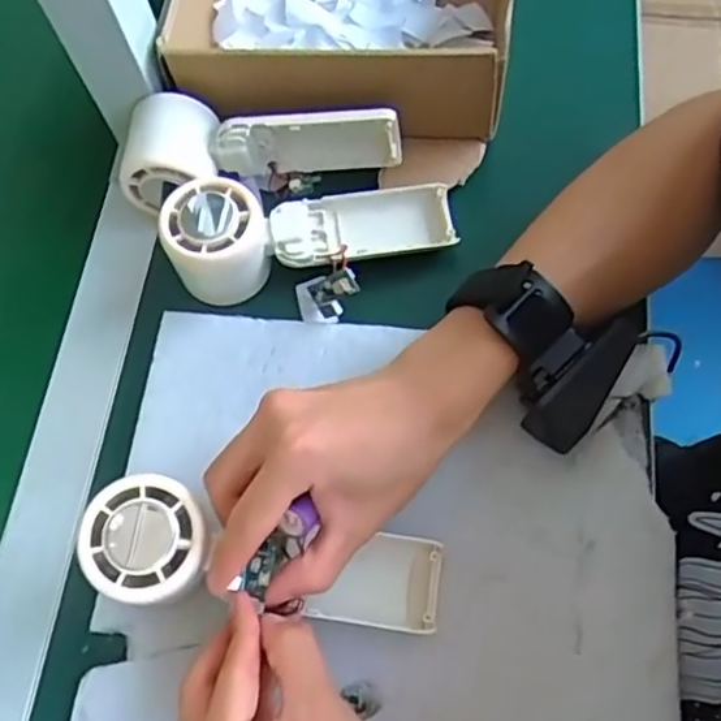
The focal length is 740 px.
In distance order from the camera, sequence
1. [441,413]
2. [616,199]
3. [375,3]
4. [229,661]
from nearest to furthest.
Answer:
1. [229,661]
2. [441,413]
3. [616,199]
4. [375,3]

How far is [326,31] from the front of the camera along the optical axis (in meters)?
0.492

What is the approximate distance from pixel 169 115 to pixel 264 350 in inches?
6.45

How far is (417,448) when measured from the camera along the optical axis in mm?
331

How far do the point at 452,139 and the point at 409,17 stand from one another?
102 mm

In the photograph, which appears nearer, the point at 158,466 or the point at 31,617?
the point at 31,617

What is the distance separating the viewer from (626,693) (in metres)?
0.337

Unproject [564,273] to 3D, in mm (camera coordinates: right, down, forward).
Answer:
(107, -45, 389)

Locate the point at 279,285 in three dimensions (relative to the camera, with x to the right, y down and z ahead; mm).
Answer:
(-49, -45, 448)

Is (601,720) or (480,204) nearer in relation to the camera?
(601,720)

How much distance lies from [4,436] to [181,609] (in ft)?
2.094

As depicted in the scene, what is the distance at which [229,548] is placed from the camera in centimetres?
32.2

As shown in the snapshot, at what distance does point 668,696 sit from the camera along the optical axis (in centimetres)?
33.5

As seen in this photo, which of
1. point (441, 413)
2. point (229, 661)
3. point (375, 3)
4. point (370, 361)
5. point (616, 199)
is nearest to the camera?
point (229, 661)

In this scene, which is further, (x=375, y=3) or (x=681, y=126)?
(x=375, y=3)

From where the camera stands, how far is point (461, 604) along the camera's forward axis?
1.192ft

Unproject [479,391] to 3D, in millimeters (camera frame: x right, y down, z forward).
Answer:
(56, 14, 347)

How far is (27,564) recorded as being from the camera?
0.380 metres

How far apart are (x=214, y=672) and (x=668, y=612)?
212 millimetres

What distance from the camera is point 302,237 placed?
43.0cm

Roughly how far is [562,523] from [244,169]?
27.7cm

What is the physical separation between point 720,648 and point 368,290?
0.271m

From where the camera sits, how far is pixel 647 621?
1.149 feet
